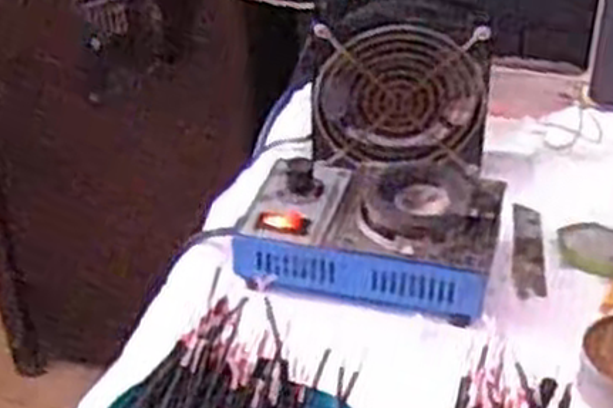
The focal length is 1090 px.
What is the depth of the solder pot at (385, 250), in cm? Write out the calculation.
Edges: (234, 226), (490, 271)
Physical size ≈ 15.7 cm
Size in the image = √((490 − 234)² + (271 − 226)²) = 260 px
Depth = focal length × physical size ÷ size in the image = 1090 × 15.7 ÷ 260 = 65.8 cm
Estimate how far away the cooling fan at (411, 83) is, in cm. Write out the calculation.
Edges: (311, 83), (490, 83)
Physical size ≈ 12.0 cm
Size in the image = 490 − 311 = 179 px
Depth = focal length × physical size ÷ size in the image = 1090 × 12.0 ÷ 179 = 73.1 cm
